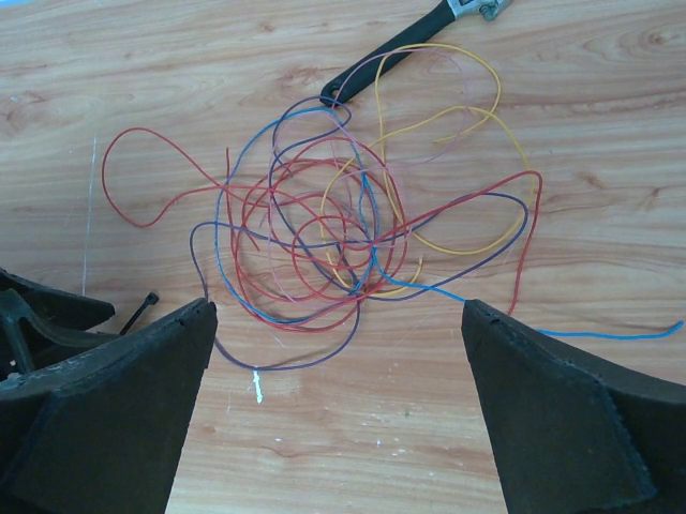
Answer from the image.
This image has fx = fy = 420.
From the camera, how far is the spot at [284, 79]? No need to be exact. 15 in
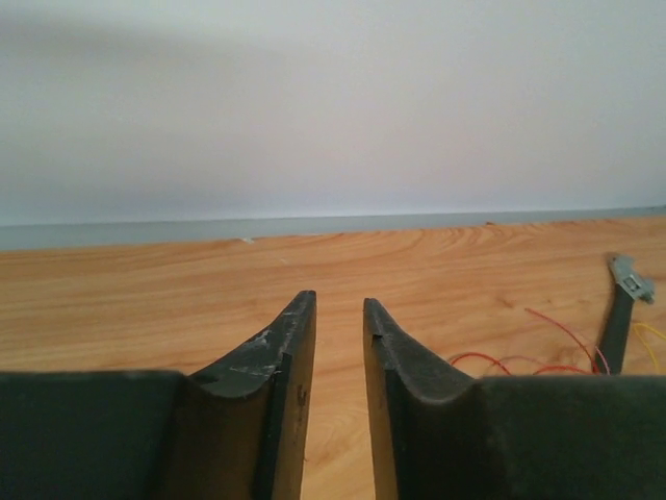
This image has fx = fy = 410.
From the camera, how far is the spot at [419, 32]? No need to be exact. 9 in
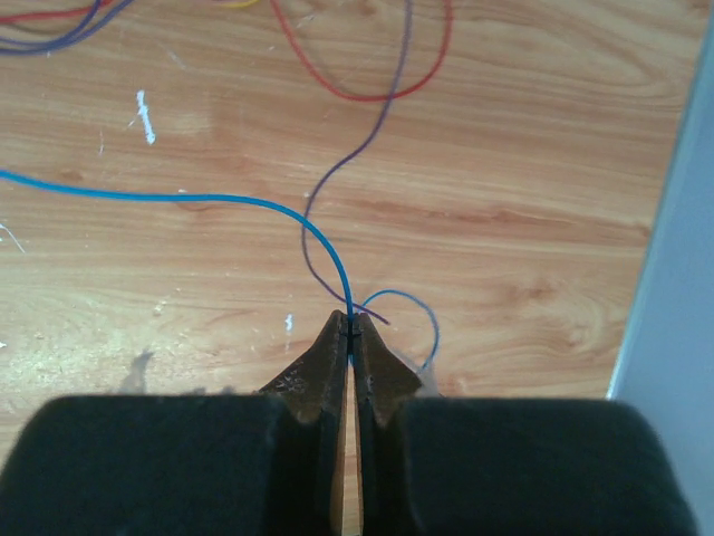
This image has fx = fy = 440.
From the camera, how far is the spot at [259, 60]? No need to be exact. 9 in
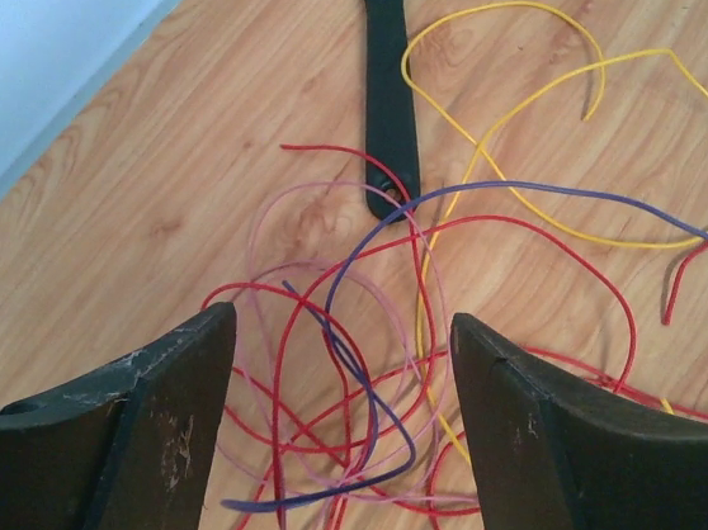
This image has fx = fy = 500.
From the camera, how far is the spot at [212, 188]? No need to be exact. 9 in
